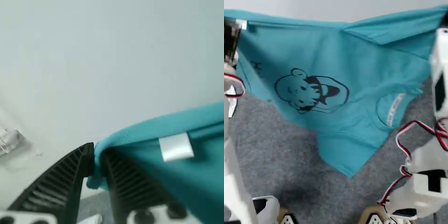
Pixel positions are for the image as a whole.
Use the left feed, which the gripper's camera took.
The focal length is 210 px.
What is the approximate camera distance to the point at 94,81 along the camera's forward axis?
44.9cm

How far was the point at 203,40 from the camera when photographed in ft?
1.30

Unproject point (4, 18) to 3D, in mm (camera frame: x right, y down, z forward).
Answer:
(-215, -186, 419)

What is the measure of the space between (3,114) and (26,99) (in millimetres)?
78

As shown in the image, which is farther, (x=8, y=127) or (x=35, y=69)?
(x=8, y=127)

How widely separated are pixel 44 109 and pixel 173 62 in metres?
0.30

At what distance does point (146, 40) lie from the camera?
405 mm

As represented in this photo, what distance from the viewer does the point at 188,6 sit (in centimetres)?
37.9

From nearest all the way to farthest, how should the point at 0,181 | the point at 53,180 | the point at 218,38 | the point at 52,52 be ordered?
the point at 53,180
the point at 218,38
the point at 52,52
the point at 0,181

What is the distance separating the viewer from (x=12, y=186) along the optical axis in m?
0.62

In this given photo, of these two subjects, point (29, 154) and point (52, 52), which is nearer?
point (52, 52)

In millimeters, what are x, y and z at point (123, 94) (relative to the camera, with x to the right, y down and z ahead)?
(24, -39, 454)

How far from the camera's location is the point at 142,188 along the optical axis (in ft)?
0.30

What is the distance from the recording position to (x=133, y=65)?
427mm

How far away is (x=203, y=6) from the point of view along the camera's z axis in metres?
0.38

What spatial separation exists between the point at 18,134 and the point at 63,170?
0.47 m
